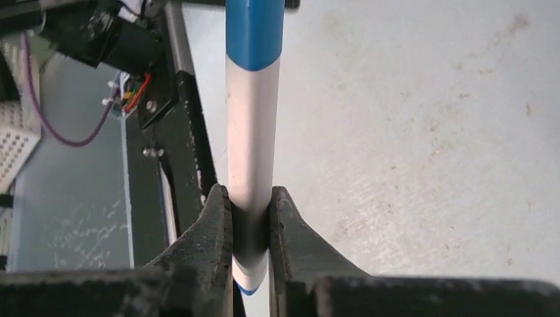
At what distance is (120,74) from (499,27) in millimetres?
509

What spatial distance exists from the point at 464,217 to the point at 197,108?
30.8 centimetres

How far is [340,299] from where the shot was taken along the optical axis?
3.4cm

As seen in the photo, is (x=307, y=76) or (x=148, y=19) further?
(x=148, y=19)

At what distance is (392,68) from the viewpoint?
30.8cm

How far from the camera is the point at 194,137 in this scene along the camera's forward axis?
0.443 m

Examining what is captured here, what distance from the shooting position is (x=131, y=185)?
49.7cm

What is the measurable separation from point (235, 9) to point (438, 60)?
0.764ft

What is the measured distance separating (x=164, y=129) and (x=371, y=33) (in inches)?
10.46

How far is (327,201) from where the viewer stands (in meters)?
0.316

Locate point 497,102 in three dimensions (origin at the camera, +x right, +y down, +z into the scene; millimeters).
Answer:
(128, -33, 254)

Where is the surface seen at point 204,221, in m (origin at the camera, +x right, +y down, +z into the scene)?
(-0.019, 0.016, 0.107)

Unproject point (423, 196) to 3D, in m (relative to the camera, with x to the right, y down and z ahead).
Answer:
(0.089, 0.023, 0.269)

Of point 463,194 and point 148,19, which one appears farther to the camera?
point 148,19

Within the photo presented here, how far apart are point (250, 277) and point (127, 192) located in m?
0.405

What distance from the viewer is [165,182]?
45.5cm

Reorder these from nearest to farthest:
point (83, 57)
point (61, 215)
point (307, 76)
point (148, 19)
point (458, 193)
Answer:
1. point (458, 193)
2. point (307, 76)
3. point (83, 57)
4. point (148, 19)
5. point (61, 215)

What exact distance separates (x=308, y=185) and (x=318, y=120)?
0.053 m

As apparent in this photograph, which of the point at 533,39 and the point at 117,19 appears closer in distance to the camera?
the point at 533,39

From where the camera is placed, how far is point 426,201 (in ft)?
0.878

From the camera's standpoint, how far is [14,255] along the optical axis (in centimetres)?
69.4

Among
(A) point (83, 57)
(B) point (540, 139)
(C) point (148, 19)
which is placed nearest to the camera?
(B) point (540, 139)

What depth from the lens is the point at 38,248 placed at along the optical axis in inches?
25.07
